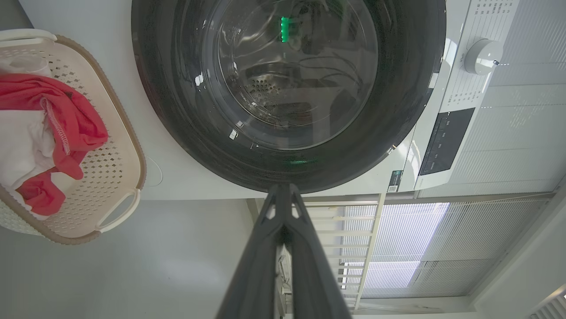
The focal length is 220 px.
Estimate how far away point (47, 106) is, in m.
0.28
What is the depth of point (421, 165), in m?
0.47
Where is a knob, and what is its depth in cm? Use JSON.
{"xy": [484, 54], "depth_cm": 33.8}
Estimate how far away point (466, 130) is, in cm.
42.5
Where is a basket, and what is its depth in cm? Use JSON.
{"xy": [112, 165], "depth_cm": 44.2}
